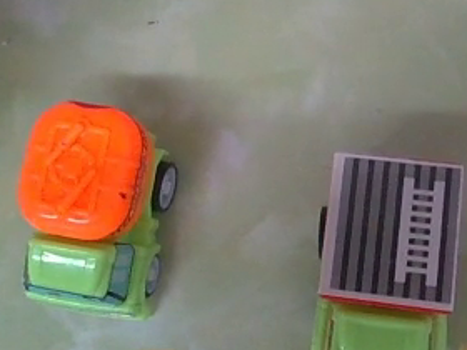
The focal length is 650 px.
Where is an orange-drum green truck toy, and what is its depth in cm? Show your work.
Location: (95, 179)
Edges: (74, 309), (112, 108)
Apparent size = sqrt((112 - 74)^2 + (309 - 108)^2) = 205 px
Physical size ≈ 4.6 cm
Distance = focal length * physical size / apparent size = 650 * 4.6 / 205 = 14.6 cm
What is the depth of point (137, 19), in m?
0.18
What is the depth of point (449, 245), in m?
0.12
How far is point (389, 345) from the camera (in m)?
0.13
